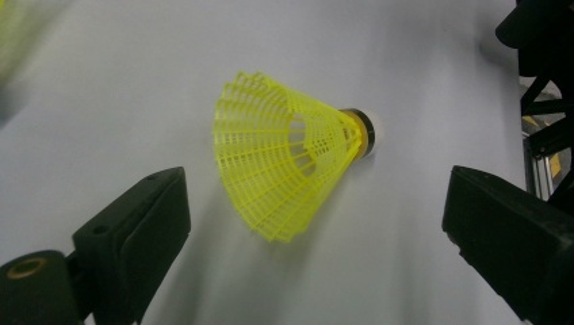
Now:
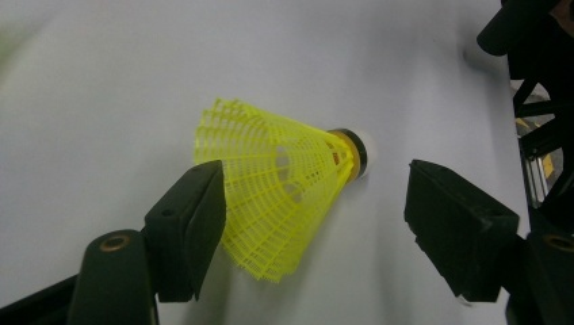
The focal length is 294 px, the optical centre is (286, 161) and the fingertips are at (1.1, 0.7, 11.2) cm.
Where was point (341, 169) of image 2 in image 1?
[350, 147]
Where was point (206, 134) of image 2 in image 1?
[226, 107]
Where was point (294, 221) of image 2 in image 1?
[304, 192]
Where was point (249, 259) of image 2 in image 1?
[262, 224]
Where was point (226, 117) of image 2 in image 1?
[246, 91]
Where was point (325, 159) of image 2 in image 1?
[337, 136]
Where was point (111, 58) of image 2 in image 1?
[135, 36]
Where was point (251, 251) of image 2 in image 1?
[263, 217]
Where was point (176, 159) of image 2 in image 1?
[195, 130]
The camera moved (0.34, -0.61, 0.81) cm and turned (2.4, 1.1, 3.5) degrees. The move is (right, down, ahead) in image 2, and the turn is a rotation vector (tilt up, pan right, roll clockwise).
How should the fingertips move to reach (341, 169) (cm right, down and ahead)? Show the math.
Same point in image 1: (350, 147)
Lens distortion: small, but the parallax is too slight for a reliable depth
Estimated depth ≈ 12.2 cm
Right of the camera = (x - centre x) · depth / focal length = (341 - 286) · 12.2 / 294 = 2.3 cm
Down from the camera = (y - centre y) · depth / focal length = (169 - 161) · 12.2 / 294 = 0.3 cm
Offset = (right, down, depth) - fingertips = (2.3, 0.3, 12.2) - (1.1, 0.7, 11.2) = (1.2, -0.4, 1.0) cm
Is that point where the fingertips would close? maybe
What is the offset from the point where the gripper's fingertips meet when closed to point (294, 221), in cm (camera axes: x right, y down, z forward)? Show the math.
Same point in image 1: (304, 192)
Lens distortion: small
Corrected for the turn = (304, 192) rotated by (-2.4, -1.1, -3.5) degrees = (301, 203)
Parallax in y = 203 - 221 = -18 px
Pixels from centre = 203 - 161 = 42 px
Depth = (focal length · move down - pixels from centre · move ahead) / parallax = (294 · (-0.61) - 42 · 0.81) / (-18) = (-179.34 - 34.02) / (-18) = -213.36 / (-18) = 11.9 cm
Right of the camera = (x - centre x) · depth / focal length = (294 - 286) · 11.9 / 294 = 0.3 cm
Down from the camera = (y - centre y) · depth / focal length = (221 - 161) · 11.9 / 294 = 2.4 cm
Offset = (right, down, depth) - fingertips = (0.3, 2.4, 11.9) - (1.1, 0.7, 11.2) = (-0.8, 1.7, 0.7) cm
Is that point where the fingertips would close? no
